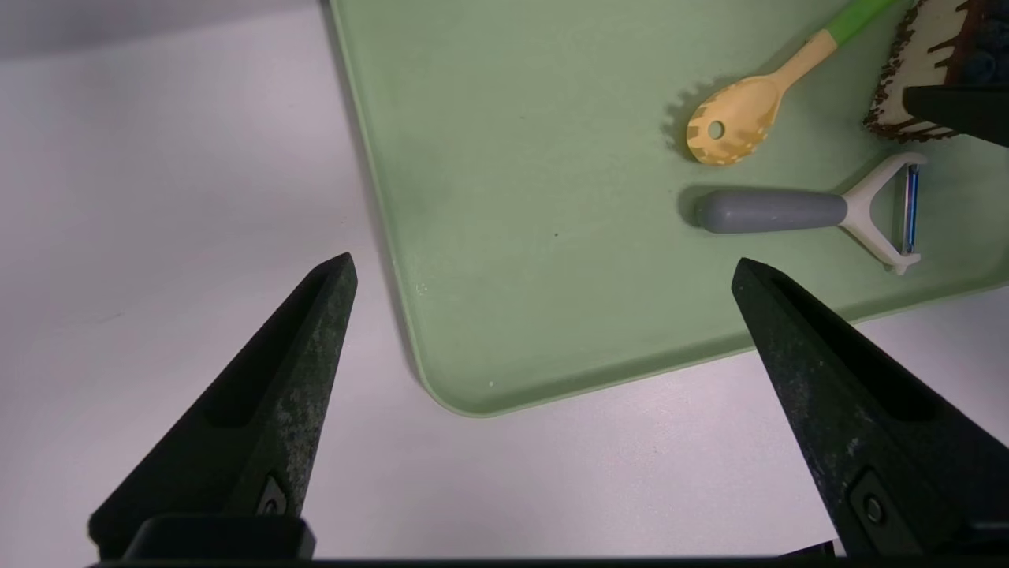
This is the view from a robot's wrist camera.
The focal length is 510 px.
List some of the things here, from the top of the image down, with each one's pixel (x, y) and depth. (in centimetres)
yellow pasta spoon: [730, 125]; 27.8 cm
green tray: [534, 181]; 27.5 cm
gray vegetable peeler: [738, 211]; 26.8 cm

